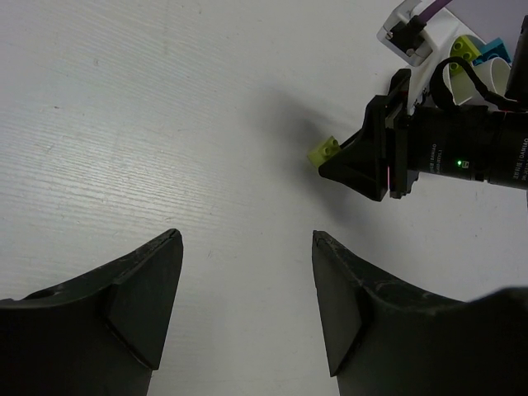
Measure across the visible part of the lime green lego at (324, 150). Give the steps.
Physical span ≈ 3.5 cm
Edge pixels: (311, 161), (337, 142)
Span in pixels = √((337 - 311)² + (161 - 142)²) = 32 px
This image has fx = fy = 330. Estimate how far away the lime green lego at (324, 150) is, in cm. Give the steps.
Depth = focal length × physical span / span in pixels = 330 × 3.5 / 32 = 36.1 cm
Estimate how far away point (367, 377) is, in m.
0.076
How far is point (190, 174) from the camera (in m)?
0.297
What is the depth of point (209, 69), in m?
0.321
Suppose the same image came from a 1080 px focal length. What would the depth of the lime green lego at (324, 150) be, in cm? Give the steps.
Depth = focal length × physical span / span in pixels = 1080 × 3.5 / 32 = 118.1 cm
